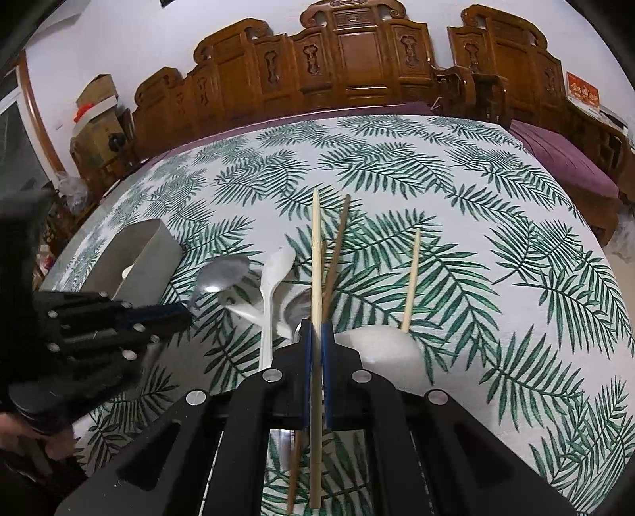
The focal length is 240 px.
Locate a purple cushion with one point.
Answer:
(564, 159)

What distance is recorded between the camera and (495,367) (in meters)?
0.127

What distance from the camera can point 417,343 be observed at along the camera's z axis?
0.150 m

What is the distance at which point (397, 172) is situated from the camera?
1.006 feet

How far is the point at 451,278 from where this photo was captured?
7.22 inches

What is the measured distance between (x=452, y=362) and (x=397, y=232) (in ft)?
0.442

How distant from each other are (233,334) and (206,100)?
156.6 cm

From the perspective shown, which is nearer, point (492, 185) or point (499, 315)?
point (499, 315)

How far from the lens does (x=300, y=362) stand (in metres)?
0.090

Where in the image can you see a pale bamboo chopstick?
[316,254]

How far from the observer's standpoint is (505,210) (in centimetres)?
21.9

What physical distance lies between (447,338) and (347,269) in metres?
0.103

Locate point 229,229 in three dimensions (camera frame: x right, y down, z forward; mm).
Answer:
(-110, -49, 294)

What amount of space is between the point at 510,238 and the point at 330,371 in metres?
0.234

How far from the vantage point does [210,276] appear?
181mm

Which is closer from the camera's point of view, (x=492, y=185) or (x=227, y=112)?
(x=492, y=185)

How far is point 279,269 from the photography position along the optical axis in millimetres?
207

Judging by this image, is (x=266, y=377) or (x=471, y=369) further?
(x=471, y=369)

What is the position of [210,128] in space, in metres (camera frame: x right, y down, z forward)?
(-0.660, -0.871, 1.246)
